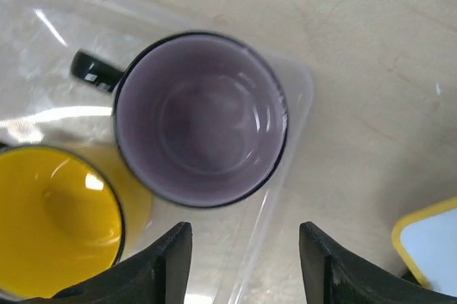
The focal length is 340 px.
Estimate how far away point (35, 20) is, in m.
0.238
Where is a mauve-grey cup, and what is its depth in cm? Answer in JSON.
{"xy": [201, 114], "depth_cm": 24.9}
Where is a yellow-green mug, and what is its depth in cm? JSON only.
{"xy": [57, 214], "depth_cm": 25.3}
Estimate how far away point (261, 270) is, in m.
0.281
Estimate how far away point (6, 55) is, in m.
0.241
